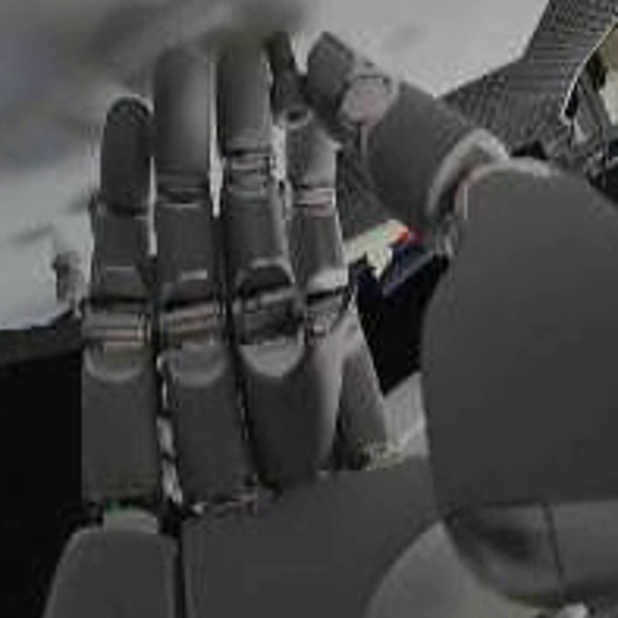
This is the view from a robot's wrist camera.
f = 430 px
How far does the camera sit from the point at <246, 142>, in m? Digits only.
0.102

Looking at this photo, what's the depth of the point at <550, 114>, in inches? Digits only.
16.1

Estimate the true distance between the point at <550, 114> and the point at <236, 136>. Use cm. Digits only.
45.0

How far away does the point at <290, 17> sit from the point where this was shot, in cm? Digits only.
10.3

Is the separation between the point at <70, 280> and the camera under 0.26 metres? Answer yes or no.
Yes.

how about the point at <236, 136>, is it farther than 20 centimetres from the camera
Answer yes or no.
No.

